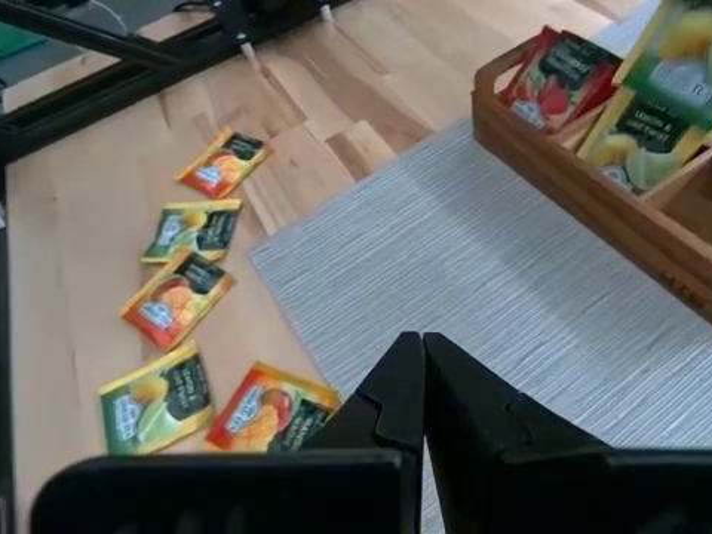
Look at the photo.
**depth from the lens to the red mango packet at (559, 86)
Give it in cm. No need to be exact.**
35 cm

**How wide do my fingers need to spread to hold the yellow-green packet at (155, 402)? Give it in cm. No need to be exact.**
8 cm

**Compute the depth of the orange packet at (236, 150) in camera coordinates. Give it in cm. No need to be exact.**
47 cm

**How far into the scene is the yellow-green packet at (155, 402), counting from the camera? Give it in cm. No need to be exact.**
33 cm

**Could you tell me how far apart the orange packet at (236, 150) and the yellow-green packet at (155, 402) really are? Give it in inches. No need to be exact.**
10 in

